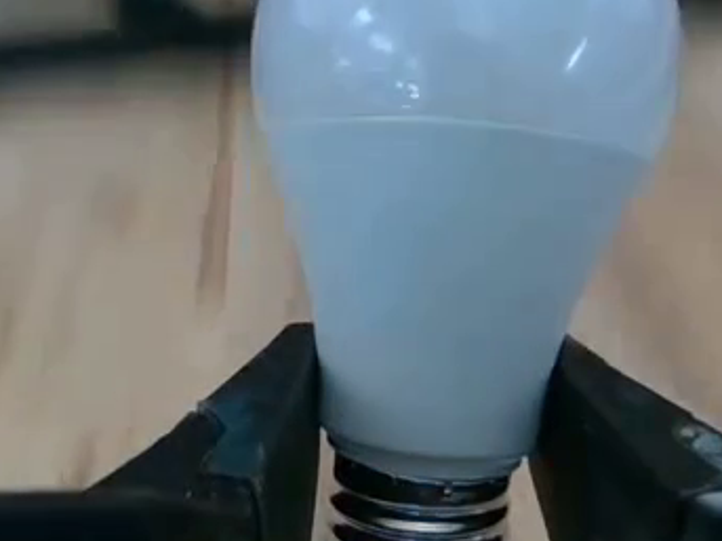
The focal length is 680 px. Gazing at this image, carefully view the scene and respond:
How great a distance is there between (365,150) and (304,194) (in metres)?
0.013

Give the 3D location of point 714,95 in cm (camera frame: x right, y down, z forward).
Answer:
(21.0, -10.4, 39.9)

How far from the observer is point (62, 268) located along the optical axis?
325mm

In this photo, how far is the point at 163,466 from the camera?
0.064m

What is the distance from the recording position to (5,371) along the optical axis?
0.921ft

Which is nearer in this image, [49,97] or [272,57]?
[272,57]

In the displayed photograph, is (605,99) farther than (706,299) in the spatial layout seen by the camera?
No

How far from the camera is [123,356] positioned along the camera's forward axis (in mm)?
283

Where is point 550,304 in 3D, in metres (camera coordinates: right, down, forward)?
(0.024, 0.004, 0.088)

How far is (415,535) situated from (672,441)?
0.119 feet

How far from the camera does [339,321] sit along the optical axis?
3.55 inches

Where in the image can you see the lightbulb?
[462,156]

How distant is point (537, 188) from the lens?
0.079 metres

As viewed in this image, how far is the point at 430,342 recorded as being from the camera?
8.5cm

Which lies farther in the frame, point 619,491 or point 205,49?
point 205,49

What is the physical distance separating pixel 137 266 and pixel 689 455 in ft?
0.953

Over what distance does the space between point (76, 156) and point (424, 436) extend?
36.2 cm

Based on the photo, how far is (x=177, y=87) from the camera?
44.4 centimetres
